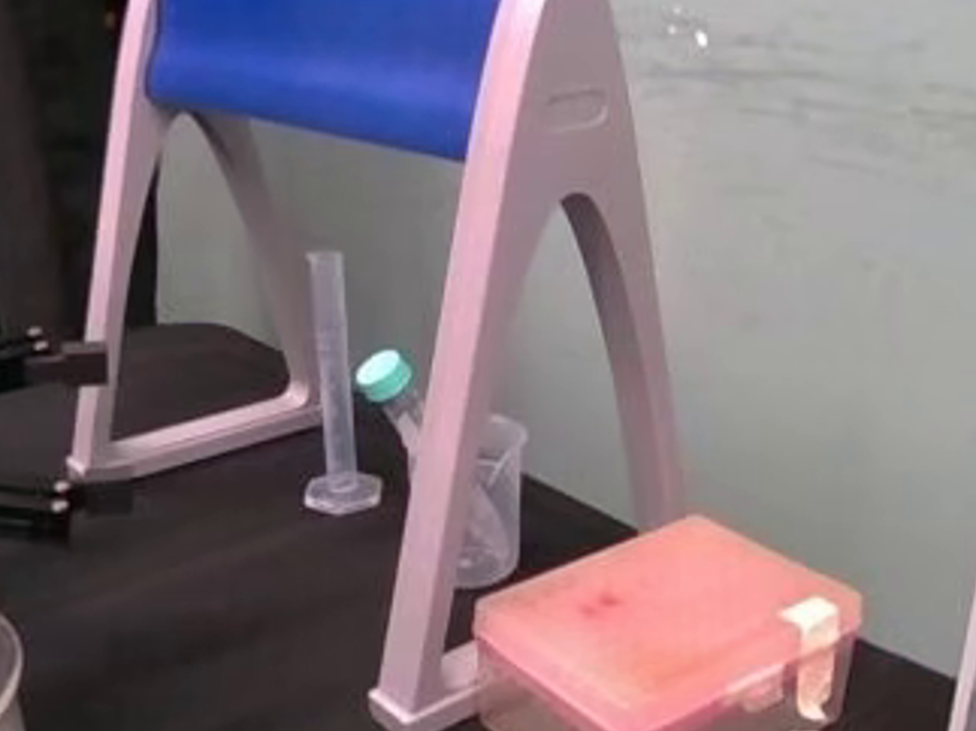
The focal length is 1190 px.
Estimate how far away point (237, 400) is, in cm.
76.4
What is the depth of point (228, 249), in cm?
141.2
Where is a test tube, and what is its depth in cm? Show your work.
Location: (342, 490)
Endpoints: (342, 267), (342, 515)
Apparent size = 515 - 267 = 248 px
Physical size ~ 12.8 cm
Depth = focal length * physical size / apparent size = 1190 * 12.8 / 248 = 61.4 cm
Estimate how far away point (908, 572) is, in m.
0.779
